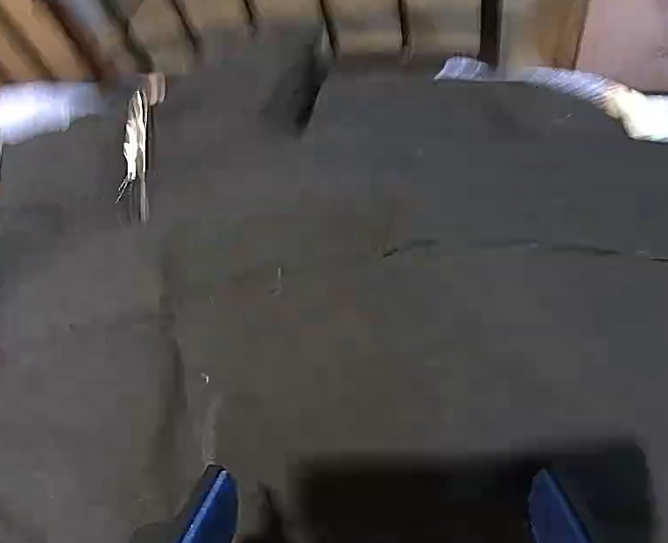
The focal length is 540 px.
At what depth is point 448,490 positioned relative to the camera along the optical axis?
152 millimetres

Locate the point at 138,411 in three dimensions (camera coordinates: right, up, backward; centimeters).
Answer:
(-7.0, -4.7, -17.7)

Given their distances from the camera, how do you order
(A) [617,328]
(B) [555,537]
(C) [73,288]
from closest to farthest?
(B) [555,537], (A) [617,328], (C) [73,288]

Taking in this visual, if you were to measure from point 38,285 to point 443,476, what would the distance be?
0.599 feet

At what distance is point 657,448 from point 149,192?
0.215 meters

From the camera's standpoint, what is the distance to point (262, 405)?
172 mm

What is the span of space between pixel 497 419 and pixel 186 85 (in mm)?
203

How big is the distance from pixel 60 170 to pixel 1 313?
0.258 ft

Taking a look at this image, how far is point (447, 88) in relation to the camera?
20.6 cm

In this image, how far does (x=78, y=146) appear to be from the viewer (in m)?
0.251

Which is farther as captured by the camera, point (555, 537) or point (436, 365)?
point (436, 365)

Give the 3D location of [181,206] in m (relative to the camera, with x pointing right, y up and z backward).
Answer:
(-0.060, 0.026, -0.207)

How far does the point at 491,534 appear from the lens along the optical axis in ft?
0.472

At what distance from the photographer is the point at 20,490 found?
0.176 metres

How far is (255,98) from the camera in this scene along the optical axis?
233 millimetres

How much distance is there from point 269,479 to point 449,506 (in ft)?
0.193

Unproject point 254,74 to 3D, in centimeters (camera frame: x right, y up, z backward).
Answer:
(-3.8, 9.1, -23.7)

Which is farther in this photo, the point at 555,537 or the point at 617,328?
the point at 617,328

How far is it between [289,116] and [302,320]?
93 millimetres

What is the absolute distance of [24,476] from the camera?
17.7 centimetres

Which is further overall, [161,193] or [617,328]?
[161,193]

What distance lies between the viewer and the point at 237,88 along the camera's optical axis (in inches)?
9.29

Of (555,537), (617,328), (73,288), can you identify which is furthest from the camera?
(73,288)
